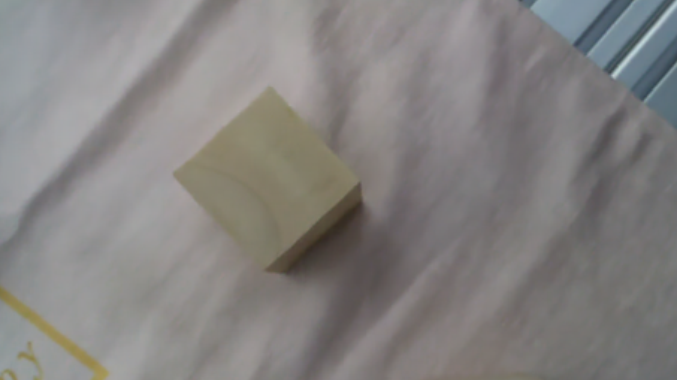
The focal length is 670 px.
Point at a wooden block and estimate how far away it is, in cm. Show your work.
Location: (266, 178)
Edges: (225, 226), (319, 139)
Apparent size = sqrt((319 - 225)**2 + (226 - 139)**2) = 128 px
Real size ~ 5.7 cm
Distance from the camera = focal length * real size / apparent size = 670 * 5.7 / 128 = 29.8 cm
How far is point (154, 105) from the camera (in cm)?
35.8
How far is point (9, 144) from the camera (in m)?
0.353
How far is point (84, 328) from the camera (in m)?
0.352
